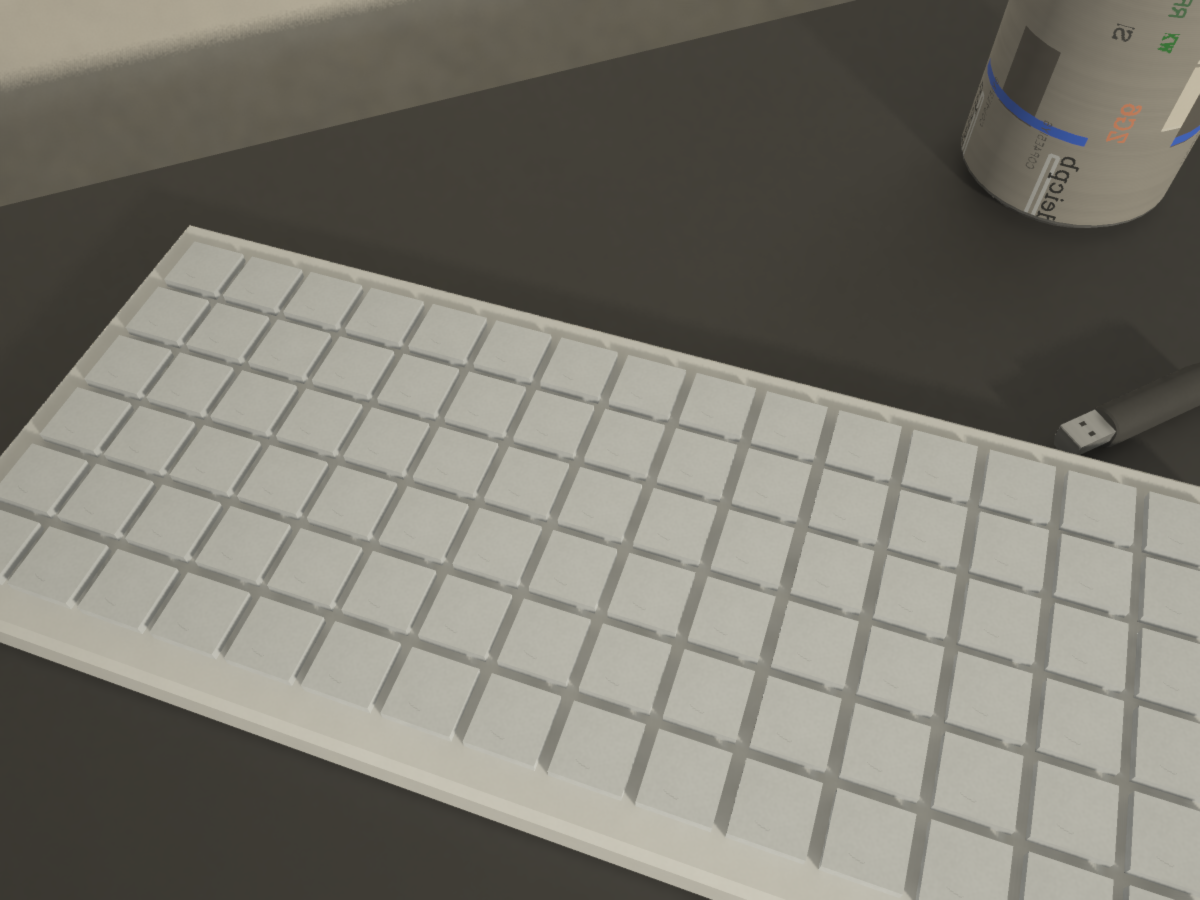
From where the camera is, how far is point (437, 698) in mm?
221

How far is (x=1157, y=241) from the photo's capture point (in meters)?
0.322

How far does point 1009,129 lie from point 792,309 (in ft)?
0.282

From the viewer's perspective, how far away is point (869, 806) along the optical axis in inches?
8.16

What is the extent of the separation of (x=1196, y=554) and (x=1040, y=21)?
151 millimetres

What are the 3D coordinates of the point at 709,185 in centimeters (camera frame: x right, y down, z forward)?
(3.6, -8.7, 33.8)

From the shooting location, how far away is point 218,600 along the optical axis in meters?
0.234

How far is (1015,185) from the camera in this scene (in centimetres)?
31.9

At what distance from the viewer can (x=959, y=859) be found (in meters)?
0.201

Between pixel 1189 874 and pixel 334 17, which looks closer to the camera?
pixel 1189 874

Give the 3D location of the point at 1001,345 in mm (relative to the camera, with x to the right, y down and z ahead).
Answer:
(116, -30, 298)

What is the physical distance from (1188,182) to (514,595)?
264 mm

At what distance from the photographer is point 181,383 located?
0.886 ft

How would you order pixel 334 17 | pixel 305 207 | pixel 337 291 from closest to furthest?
pixel 337 291 < pixel 305 207 < pixel 334 17

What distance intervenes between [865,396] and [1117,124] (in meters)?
0.104

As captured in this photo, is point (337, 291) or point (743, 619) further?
point (337, 291)

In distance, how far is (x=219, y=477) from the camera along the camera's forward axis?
25.3 cm
